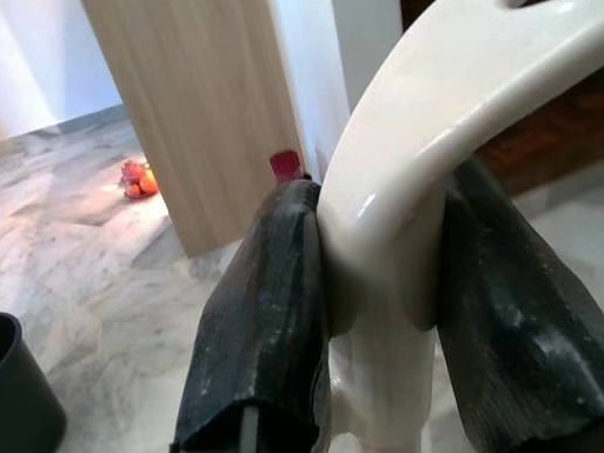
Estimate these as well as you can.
Prompt: Let me know the depth of the spot at (349,238). In centimeters, please. Just the number.
Response: 6.8

Prompt: Let me know the depth of the spot at (7,361). In centimeters, please. Just the number.
Response: 92.2

Prompt: Let me know the depth of the spot at (131,400). In centimeters, please. Just the number.
Response: 113.1

Prompt: Let me know the depth of the spot at (110,433). In centimeters, please. Just the number.
Response: 107.0

Prompt: Let me know the depth of the spot at (364,384). In centimeters, please. Just the number.
Response: 9.5

Prompt: Let me know the depth of the spot at (133,388). In centimeters, please. Just the number.
Response: 116.0

